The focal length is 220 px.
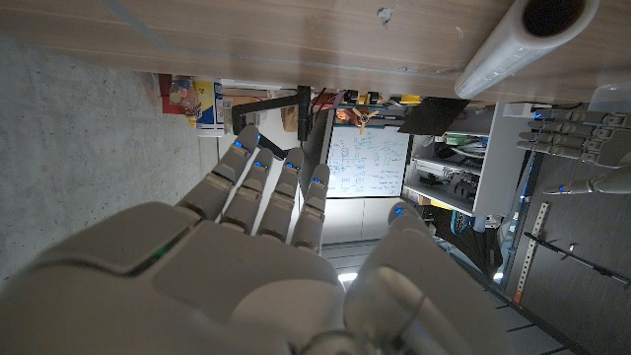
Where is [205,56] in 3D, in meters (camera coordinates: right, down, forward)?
(-0.192, -0.212, 0.397)

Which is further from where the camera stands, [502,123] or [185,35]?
[502,123]

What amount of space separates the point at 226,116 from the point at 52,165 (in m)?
0.613

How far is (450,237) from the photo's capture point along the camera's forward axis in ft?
8.723

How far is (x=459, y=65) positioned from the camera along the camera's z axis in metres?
0.381

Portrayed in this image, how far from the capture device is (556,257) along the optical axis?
176.0 centimetres

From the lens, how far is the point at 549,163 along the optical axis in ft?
5.901

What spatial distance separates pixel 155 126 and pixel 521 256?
116.22 inches

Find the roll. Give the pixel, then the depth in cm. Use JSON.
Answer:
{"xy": [522, 48], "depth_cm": 16.6}

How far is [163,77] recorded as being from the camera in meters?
0.802

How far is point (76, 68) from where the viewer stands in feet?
1.537

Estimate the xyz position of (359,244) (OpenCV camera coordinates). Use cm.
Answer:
(66.7, 78.4, 302.2)

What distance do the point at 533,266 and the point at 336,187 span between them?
6.196 ft

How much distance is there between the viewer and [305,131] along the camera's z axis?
0.744 m

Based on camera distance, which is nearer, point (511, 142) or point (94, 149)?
point (94, 149)

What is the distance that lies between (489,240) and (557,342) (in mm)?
829

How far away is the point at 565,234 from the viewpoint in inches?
66.86

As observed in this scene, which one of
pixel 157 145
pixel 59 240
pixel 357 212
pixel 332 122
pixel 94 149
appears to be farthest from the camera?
pixel 357 212
